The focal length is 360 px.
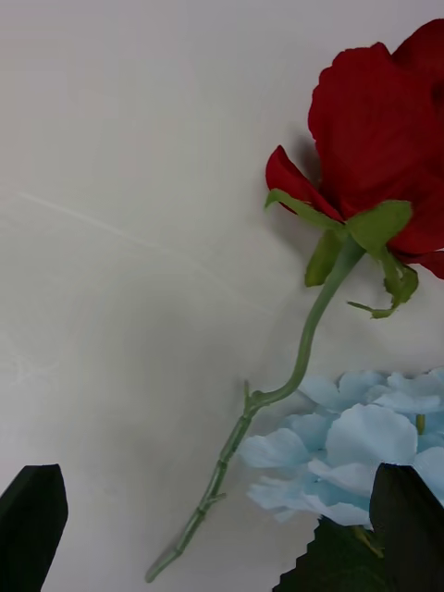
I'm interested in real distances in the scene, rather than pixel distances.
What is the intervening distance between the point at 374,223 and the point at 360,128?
30 millimetres

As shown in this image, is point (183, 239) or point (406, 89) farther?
point (183, 239)

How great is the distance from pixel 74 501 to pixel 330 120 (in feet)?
0.79

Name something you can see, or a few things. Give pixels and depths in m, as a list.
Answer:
- rose (389, 185): 0.101 m

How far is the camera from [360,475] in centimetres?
14.5

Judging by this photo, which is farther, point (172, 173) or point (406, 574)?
point (172, 173)

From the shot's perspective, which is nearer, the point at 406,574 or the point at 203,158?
the point at 406,574

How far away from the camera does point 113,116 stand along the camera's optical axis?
152mm

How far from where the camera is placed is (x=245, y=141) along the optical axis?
156mm

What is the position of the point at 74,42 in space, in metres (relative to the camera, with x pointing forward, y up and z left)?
(0.144, 0.102, 0.058)

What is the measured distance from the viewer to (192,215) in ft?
0.54

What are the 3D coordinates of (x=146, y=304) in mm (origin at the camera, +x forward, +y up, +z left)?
(178, -4, 36)

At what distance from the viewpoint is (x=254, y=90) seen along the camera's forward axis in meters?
0.15

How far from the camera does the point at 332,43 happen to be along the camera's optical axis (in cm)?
14.5

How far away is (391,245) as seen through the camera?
0.12 metres

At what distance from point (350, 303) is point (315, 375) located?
0.138 ft

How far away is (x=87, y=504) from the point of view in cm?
21.6

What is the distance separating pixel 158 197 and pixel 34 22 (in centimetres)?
8.1
